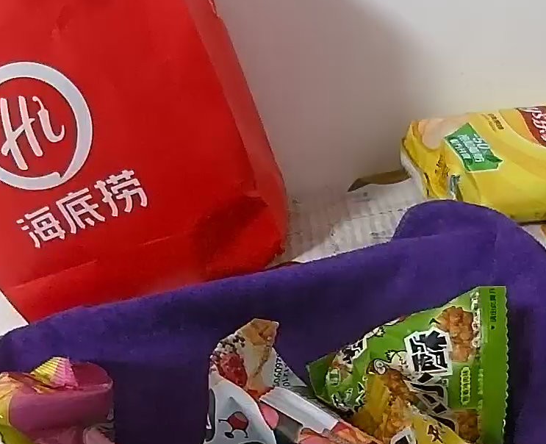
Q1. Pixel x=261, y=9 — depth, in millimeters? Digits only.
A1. 317

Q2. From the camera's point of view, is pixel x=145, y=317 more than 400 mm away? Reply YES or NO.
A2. NO

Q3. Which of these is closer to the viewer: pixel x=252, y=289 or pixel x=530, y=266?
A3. pixel x=530, y=266

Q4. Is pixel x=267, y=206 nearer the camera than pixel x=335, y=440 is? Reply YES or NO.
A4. NO

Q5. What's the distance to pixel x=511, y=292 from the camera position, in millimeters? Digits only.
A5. 182

